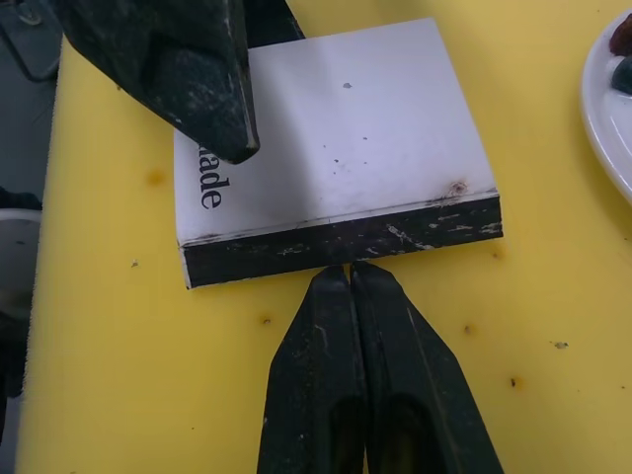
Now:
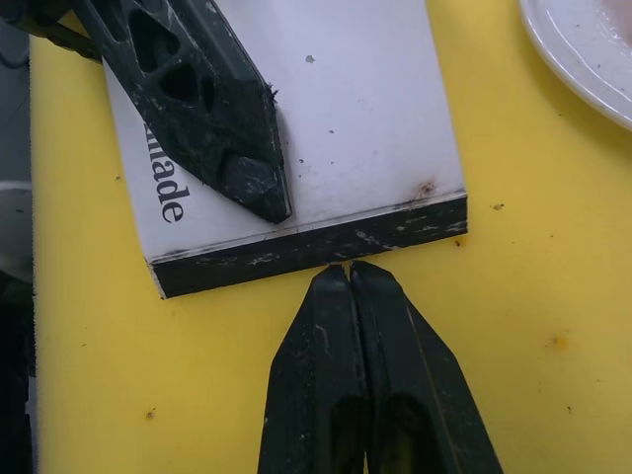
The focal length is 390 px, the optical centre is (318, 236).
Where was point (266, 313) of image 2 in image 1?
hidden
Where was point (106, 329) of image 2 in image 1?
[102, 440]
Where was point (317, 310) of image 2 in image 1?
on the gripper
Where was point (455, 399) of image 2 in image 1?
on the gripper
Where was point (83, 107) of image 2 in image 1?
[105, 171]
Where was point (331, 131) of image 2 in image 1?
moved
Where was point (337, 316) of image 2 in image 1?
on the gripper
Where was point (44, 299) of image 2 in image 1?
[36, 395]
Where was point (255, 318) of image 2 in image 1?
hidden
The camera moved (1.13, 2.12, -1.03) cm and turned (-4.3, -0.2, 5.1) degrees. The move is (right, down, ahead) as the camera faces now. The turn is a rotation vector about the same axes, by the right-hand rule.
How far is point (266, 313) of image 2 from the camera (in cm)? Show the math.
Same point in image 1: hidden, so can't triangulate
Depth by eye ≈ 10.5 cm
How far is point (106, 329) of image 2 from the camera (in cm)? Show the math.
Same point in image 1: (102, 440)
Lens distortion: small
Without the rotation = (102, 440) rotated by (4.3, 0.2, -5.1) degrees = (129, 421)
Shift in y = 421 - 329 = 92 px
Pixels from centre = 421 - 236 = 185 px
Depth = (focal length * move down - pixels from centre * move ahead) / shift = (390 * 2.12 - 185 * (-1.03)) / 92 = (826.8 - (-190.55)) / 92 = 1017.35 / 92 = 11.1 cm
